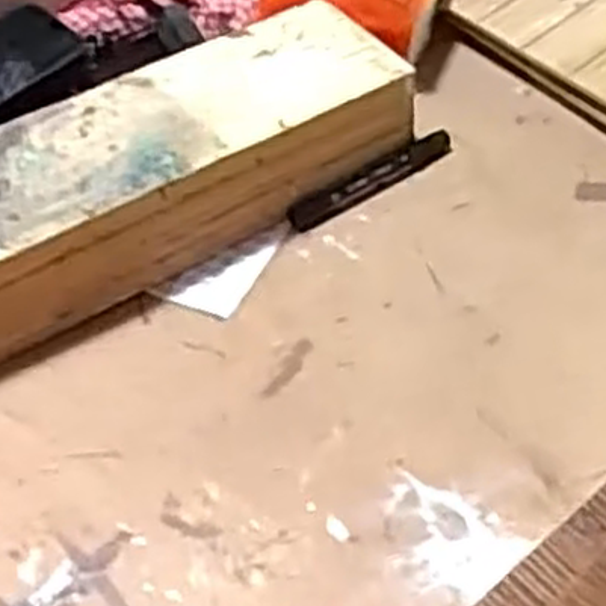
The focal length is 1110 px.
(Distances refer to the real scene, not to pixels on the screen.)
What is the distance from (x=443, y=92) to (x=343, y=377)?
259 mm

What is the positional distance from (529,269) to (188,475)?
24.8 centimetres

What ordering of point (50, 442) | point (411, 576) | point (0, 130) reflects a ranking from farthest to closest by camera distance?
point (0, 130) → point (50, 442) → point (411, 576)

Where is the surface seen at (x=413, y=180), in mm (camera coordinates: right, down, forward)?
(75, -83, 751)

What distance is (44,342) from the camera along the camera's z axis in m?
0.669

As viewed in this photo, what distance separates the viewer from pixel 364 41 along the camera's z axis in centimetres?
74.3

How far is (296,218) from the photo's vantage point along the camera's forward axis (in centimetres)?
73.0

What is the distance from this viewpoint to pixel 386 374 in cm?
64.5

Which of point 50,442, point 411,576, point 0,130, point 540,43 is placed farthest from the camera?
point 540,43

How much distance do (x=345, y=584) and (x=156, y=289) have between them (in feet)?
0.743

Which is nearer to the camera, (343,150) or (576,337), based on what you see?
(576,337)

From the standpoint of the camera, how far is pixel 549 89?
778 mm

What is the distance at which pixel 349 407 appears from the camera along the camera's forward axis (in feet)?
2.065

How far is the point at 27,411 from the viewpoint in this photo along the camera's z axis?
2.109 feet

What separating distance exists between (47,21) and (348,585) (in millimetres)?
493

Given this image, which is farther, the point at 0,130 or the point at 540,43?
the point at 540,43

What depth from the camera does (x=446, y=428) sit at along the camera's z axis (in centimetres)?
61.6

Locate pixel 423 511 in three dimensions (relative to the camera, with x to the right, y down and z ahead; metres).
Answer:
(0.063, 0.107, 0.584)

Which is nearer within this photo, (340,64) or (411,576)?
(411,576)

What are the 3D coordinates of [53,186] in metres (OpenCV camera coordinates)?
(-0.142, -0.067, 0.647)

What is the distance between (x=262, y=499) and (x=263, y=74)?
282 millimetres

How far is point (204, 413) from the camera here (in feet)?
2.059

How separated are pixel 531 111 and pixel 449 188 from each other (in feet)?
0.303
